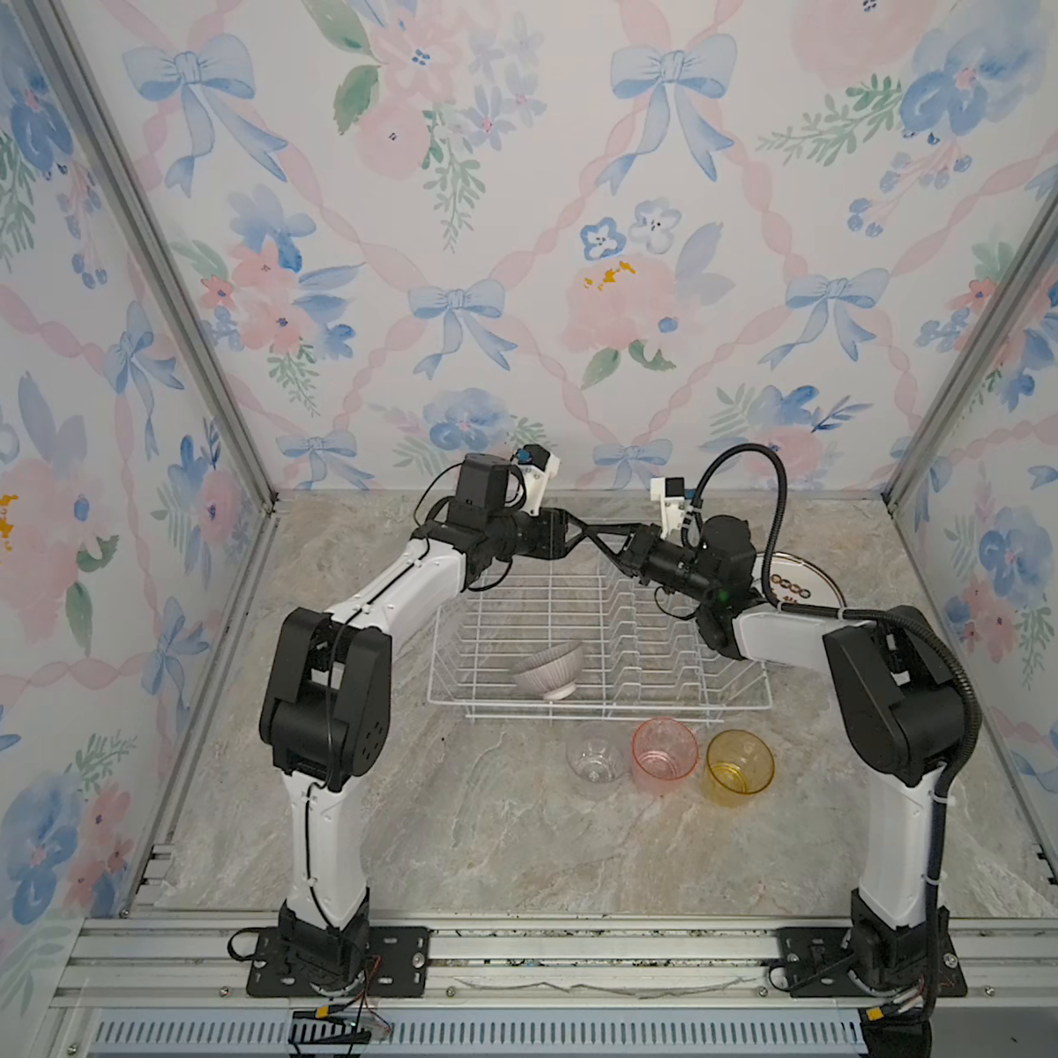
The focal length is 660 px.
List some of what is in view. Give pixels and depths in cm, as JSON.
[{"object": "pink glass cup", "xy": [663, 757], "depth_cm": 90.6}, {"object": "aluminium base rail", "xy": [495, 989], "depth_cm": 74.2}]
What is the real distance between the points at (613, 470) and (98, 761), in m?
0.898
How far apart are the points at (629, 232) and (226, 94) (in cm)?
51.7
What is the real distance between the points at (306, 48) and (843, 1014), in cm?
123.4
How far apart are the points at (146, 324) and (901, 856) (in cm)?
111.1
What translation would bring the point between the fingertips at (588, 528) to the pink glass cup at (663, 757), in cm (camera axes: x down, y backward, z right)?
31.6, 0.9, 10.2
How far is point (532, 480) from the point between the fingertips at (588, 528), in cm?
11.1
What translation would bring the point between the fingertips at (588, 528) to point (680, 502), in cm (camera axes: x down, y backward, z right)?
-3.4, 3.4, 12.0
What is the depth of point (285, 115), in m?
0.797
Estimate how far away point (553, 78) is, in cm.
77.6
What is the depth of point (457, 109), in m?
0.797
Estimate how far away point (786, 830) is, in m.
0.855
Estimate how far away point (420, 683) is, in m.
0.984
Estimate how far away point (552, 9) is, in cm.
72.5
